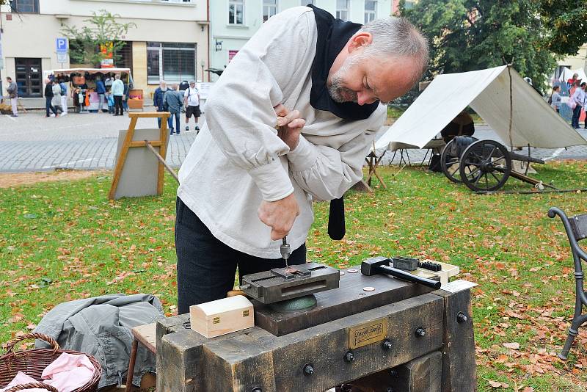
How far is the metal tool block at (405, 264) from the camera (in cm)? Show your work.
Endpoints: (392, 261), (418, 265)
Real size ≈ 8.9 cm
Size in the image = √((418 - 392)² + (265 - 261)²) = 26 px
Focal length ≈ 590 px
Depth = focal length · real size / size in the image = 590 · 8.9 / 26 = 202.0 cm
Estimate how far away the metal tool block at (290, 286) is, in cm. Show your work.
Endpoints: (243, 292), (339, 271)
Real size ≈ 26.8 cm
Size in the image = √((339 - 243)² + (292 - 271)²) = 98 px
Depth = focal length · real size / size in the image = 590 · 26.8 / 98 = 161.3 cm
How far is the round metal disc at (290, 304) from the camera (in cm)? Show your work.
Endpoints: (272, 310), (316, 300)
Real size ≈ 12.4 cm
Size in the image = √((316 - 272)² + (310 - 300)²) = 45 px
Depth = focal length · real size / size in the image = 590 · 12.4 / 45 = 162.6 cm
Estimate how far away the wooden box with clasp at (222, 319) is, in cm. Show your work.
Endpoints: (190, 325), (254, 309)
Real size ≈ 17.2 cm
Size in the image = √((254 - 190)² + (325 - 309)²) = 66 px
Depth = focal length · real size / size in the image = 590 · 17.2 / 66 = 153.8 cm
